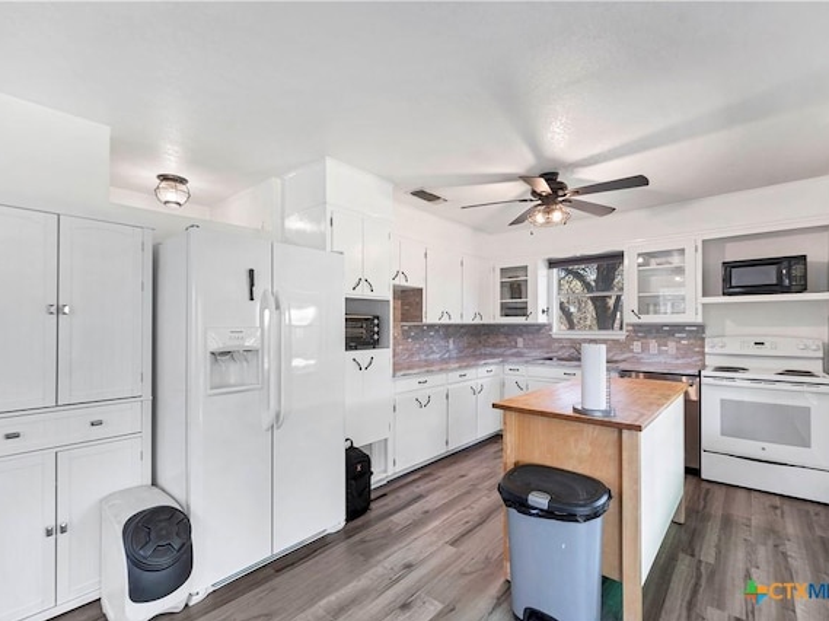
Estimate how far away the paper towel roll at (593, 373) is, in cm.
198.8
